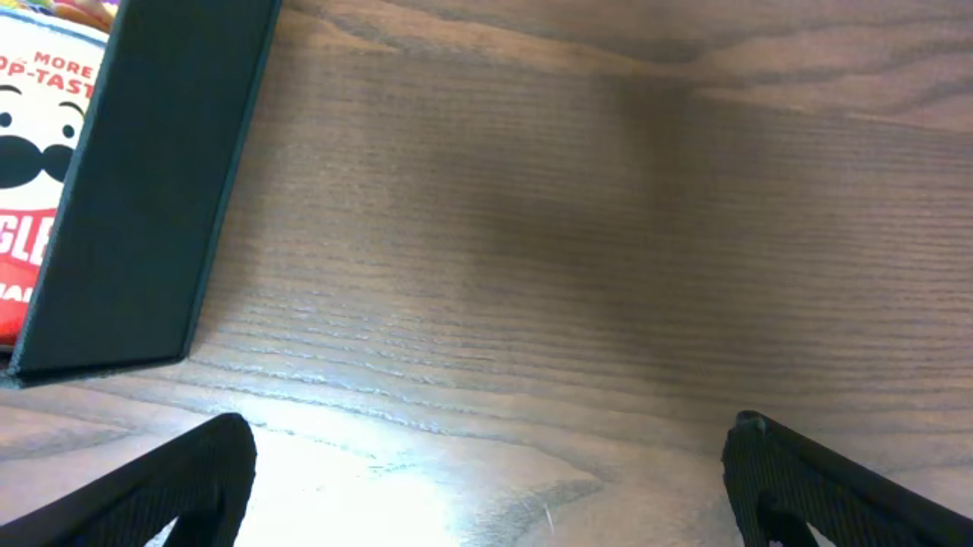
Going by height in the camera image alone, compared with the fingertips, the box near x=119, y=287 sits higher.
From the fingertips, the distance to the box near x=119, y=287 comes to 0.132 meters.
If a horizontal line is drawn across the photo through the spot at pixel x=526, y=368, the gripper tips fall below it.
